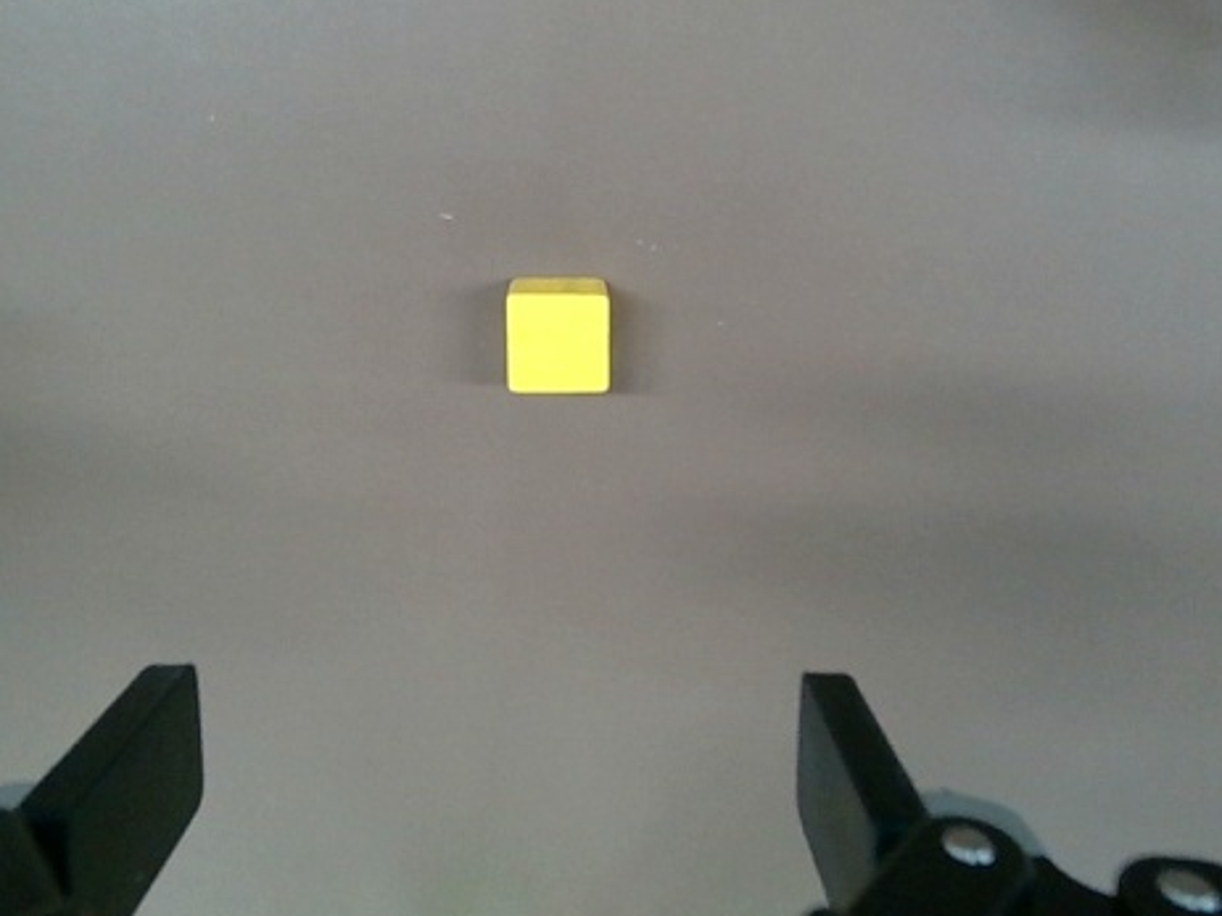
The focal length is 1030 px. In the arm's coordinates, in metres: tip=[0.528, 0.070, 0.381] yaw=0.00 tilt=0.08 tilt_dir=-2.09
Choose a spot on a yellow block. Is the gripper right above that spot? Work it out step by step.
Yellow block: at (555, 315)
Going straight down, the gripper lands at: (573, 323)
Gap right in the image ≈ -0.009 m
Gap up in the image ≈ 0.004 m
Image right, in the arm's axes = (cos(yaw), sin(yaw)) = (cos(0.00), sin(0.00)) = (1.000, 0.000)
Image up, in the arm's axes = (-sin(yaw), cos(yaw)) = (0.000, 1.000)
Move = gap right × image right + gap up × image up = -0.009 × (1.000, 0.000) + 0.004 × (0.000, 1.000) = (-0.009, 0.004) m
Target = tip + move = (0.528, 0.070) + (-0.009, 0.004) = (0.519, 0.074) m
Distance to move = √((-0.009)² + 0.004²) = 0.010 m
Lined up (within 0.02 m)? 0.010 < 0.02, so yes
